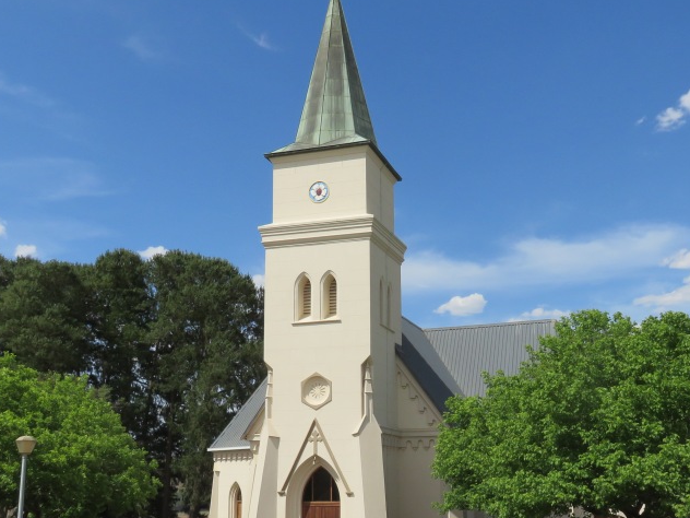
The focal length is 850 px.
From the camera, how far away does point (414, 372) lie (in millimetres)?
32392

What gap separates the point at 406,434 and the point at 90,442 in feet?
36.8

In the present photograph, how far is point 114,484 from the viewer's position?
1222 inches

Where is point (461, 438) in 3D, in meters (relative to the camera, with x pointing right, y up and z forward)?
(3.47, -5.37, 25.19)

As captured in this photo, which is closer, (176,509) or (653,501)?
(653,501)

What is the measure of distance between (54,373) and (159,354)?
13172 mm

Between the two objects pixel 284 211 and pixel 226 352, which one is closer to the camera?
pixel 284 211

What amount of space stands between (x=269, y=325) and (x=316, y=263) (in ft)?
9.29

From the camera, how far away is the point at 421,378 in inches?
1292

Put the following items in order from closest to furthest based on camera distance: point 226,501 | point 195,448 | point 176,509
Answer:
point 226,501 < point 195,448 < point 176,509

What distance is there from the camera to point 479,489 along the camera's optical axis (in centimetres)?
2255

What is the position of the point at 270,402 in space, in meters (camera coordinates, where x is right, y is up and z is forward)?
(-2.65, -5.11, 30.47)

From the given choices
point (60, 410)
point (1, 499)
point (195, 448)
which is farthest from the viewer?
point (195, 448)

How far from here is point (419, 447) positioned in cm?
3163

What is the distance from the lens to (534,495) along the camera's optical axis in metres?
20.6

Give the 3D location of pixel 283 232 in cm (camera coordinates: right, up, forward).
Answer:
(-226, 98, 3185)

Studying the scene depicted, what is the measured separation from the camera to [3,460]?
24796 mm

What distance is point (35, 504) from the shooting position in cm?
2709

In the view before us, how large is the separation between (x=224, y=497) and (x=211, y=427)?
10711 mm

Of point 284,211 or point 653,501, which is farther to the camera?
point 284,211

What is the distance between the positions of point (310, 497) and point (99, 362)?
32.5m

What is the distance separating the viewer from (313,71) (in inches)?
1366

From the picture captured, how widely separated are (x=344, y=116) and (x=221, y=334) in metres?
25.8
